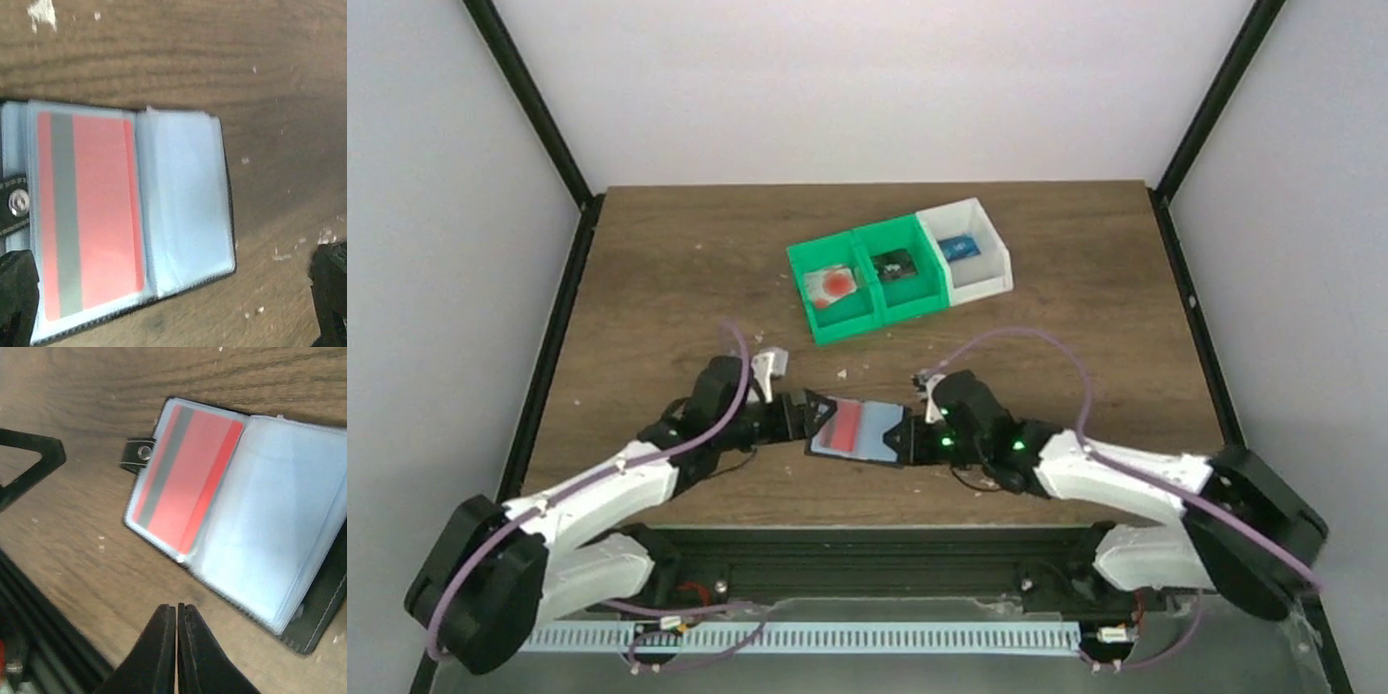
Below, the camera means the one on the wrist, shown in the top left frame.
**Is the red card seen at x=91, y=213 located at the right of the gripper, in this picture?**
nope

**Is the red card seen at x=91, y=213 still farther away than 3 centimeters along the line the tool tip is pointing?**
yep

